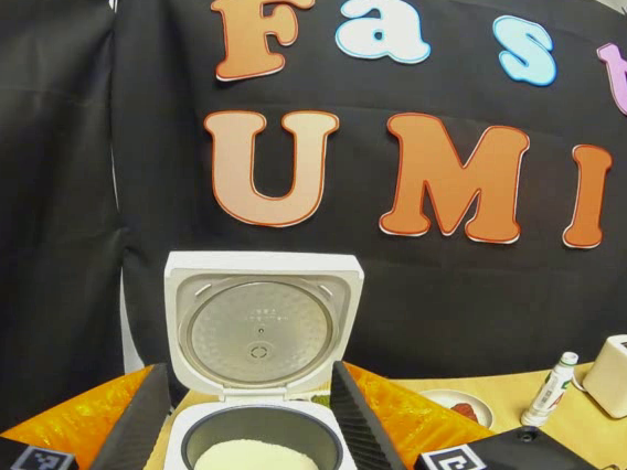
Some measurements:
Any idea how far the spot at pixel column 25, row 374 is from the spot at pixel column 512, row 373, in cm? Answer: About 124.4 centimetres.
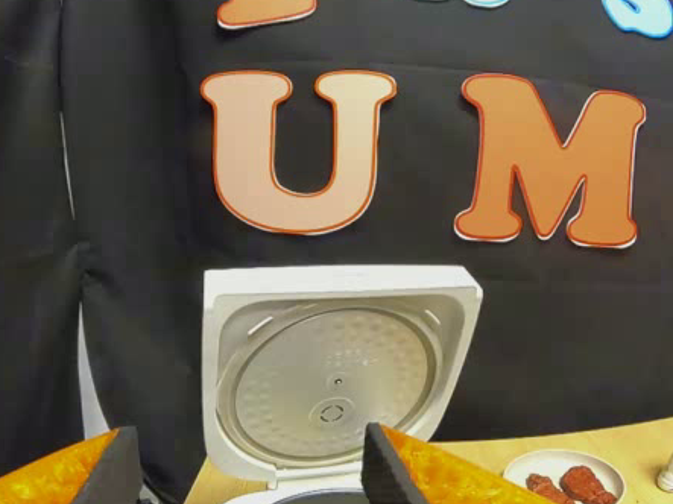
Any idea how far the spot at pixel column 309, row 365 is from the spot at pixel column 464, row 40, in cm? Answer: About 67.0 centimetres.
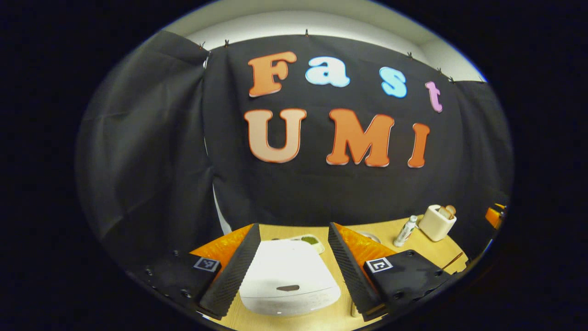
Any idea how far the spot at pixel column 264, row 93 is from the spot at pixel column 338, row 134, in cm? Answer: About 45.1 centimetres.
